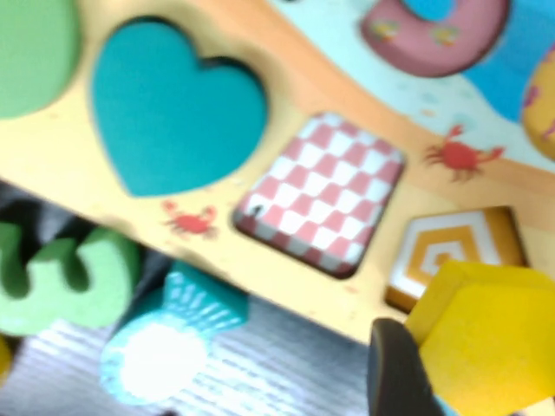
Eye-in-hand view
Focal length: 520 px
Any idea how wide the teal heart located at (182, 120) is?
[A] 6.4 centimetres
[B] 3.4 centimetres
[B] 3.4 centimetres
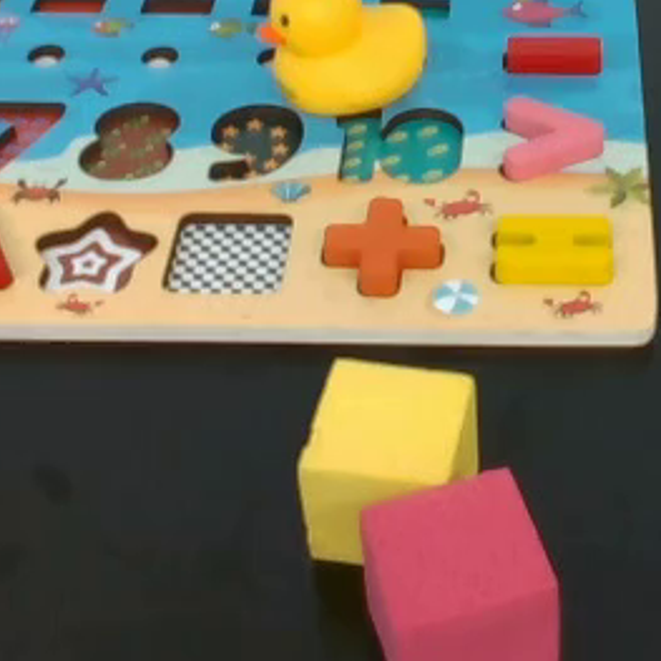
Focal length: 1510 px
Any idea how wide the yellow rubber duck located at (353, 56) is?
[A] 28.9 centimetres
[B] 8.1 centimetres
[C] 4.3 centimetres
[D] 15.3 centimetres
[C] 4.3 centimetres
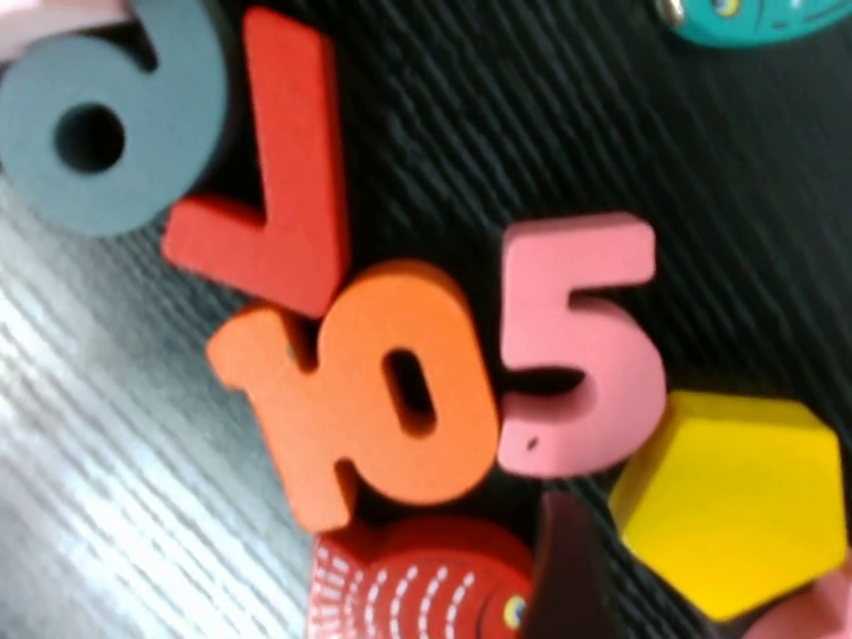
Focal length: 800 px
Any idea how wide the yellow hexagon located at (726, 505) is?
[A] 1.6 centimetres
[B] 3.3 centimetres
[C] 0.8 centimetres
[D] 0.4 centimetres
[B] 3.3 centimetres
